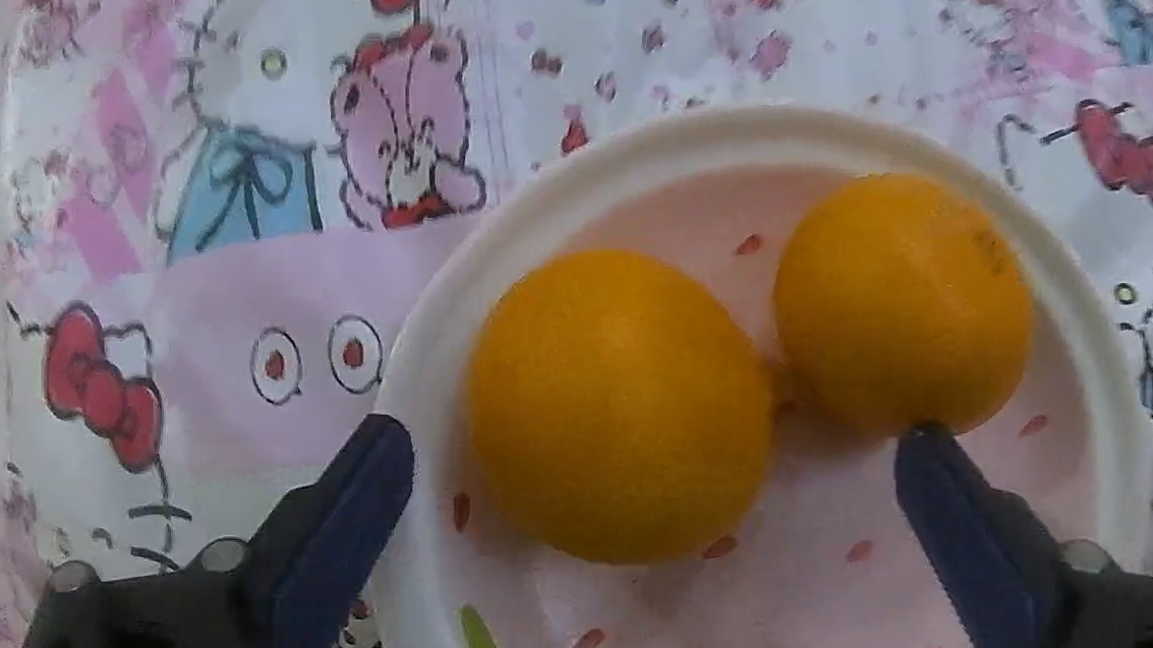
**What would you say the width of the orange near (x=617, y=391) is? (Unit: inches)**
About 2.3in.

